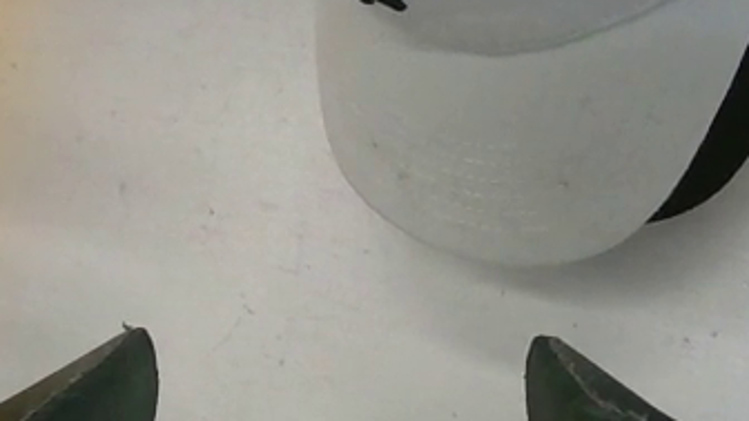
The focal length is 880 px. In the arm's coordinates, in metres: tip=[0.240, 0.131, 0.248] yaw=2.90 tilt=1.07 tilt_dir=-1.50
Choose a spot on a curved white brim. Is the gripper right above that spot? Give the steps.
Curved white brim: pixel (520, 159)
Where the gripper would land: (648, 350)
Error right in the image ≈ -0.011 m
Error up in the image ≈ 0.058 m
Image right, in the arm's axes = (cos(yaw), sin(yaw)) = (cos(2.90), sin(2.90)) = (-0.971, 0.239)
Image up, in the arm's axes = (-sin(yaw), cos(yaw)) = (-0.239, -0.971)
Move = error right × image right + error up × image up = -0.011 × (-0.971, 0.239) + 0.058 × (-0.239, -0.971) = (-0.003, -0.059) m
New position = tip + move = (0.240, 0.131) + (-0.003, -0.059) = (0.237, 0.072) m
Length of the move = √((-0.003)² + (-0.059)²) = 0.059 m
Lined up (within 0.02 m)? 0.059 ≥ 0.02, so no
